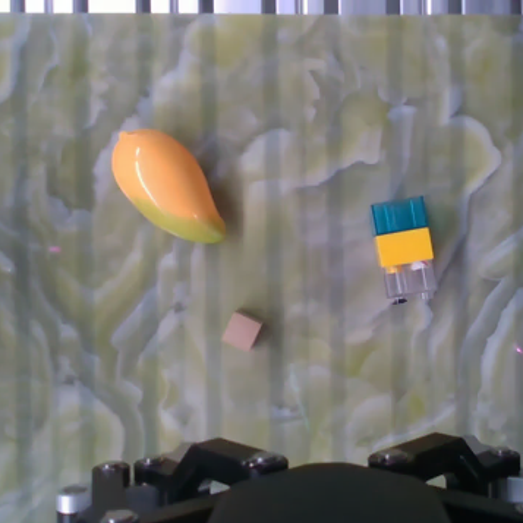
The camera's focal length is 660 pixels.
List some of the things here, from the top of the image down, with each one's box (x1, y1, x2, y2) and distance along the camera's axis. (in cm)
- orange mango: [111, 129, 226, 243], 38.8 cm
- small wooden cube: [223, 312, 262, 352], 40.5 cm

